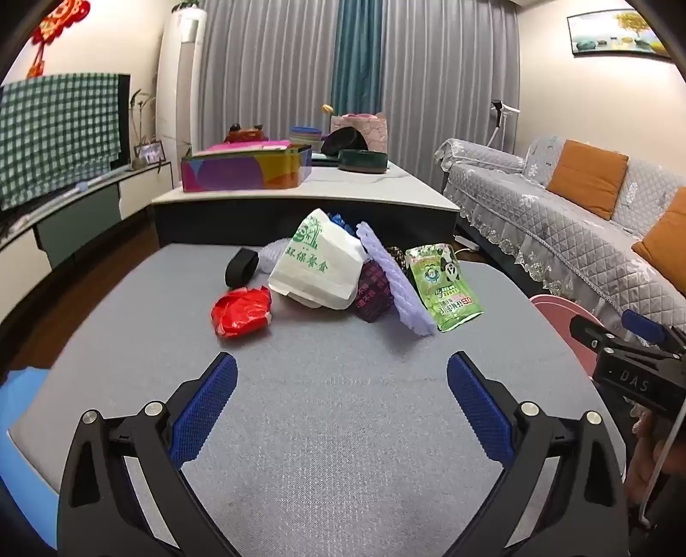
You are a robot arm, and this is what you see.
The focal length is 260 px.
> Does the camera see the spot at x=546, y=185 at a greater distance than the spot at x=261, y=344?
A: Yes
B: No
A: Yes
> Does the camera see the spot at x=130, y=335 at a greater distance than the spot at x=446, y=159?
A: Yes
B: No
B: No
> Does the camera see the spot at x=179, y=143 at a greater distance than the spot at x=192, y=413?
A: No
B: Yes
B: Yes
